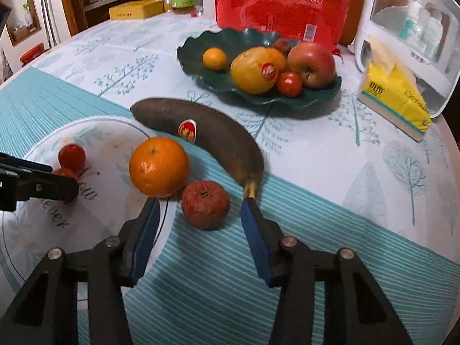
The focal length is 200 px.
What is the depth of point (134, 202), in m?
0.15
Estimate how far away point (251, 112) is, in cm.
21.6
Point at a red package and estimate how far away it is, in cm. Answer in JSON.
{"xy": [280, 9], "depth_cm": 31.5}
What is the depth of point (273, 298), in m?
0.10
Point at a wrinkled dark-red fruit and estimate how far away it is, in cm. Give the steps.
Position in the image: (205, 205)
Edges: (205, 180), (205, 230)
Size in the image = 230 − 180 = 50 px
True size ≈ 3.3 cm
Depth = focal length × true size ÷ size in the image = 200 × 3.3 ÷ 50 = 13.2 cm
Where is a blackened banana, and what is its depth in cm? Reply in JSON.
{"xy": [210, 133], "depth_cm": 16.2}
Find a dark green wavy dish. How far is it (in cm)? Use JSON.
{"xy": [201, 77], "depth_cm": 21.9}
